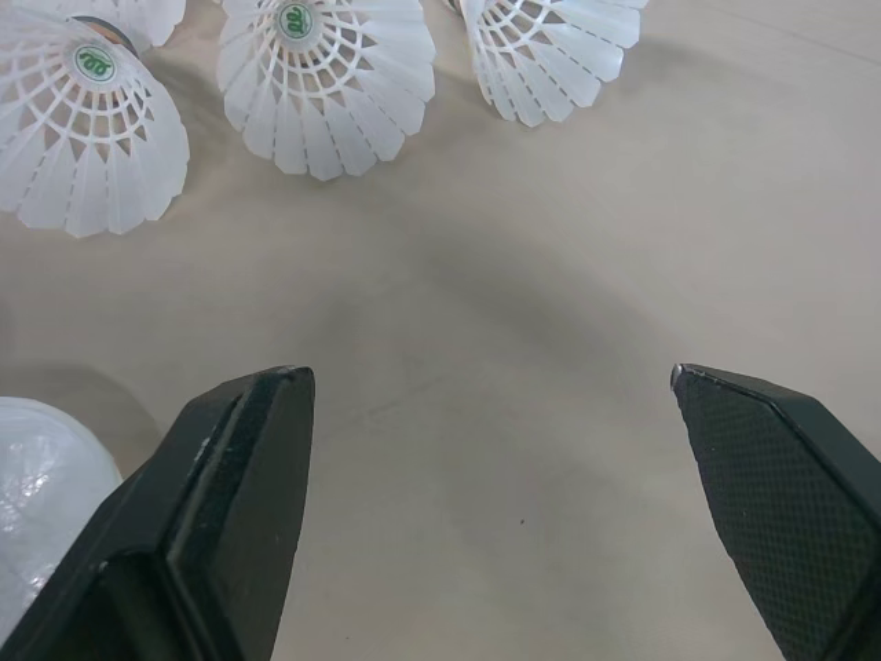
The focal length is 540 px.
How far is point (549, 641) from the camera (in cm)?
8.6
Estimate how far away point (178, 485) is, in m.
0.06
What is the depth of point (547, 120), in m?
0.18
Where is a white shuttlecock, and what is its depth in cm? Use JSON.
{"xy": [325, 81], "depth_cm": 17.8}
